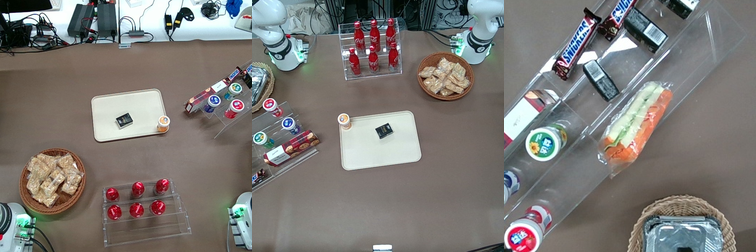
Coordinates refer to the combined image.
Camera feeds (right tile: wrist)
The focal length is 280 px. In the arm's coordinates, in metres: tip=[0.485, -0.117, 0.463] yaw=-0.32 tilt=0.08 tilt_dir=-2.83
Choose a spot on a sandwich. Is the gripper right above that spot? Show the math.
Sandwich: at (636, 130)
Going straight down, the gripper lands at: (620, 163)
Gap right in the picture ≈ 0.022 m
Gap up in the picture ≈ 0.045 m
Picture right, in the arm's axes = (cos(yaw), sin(yaw)) = (cos(-0.32), sin(-0.32)) = (0.949, -0.315)
Picture up, in the arm's axes = (-sin(yaw), cos(yaw)) = (0.315, 0.949)
Move = gap right · picture right + gap up · picture up = 0.022 · (0.949, -0.315) + 0.045 · (0.315, 0.949) = (0.035, 0.036) m
Target = tip + move = (0.485, -0.117) + (0.035, 0.036) = (0.520, -0.081) m
Length of the move = √(0.035² + 0.036²) = 0.050 m
Lined up (within 0.02 m)? 0.050 ≥ 0.02, so no
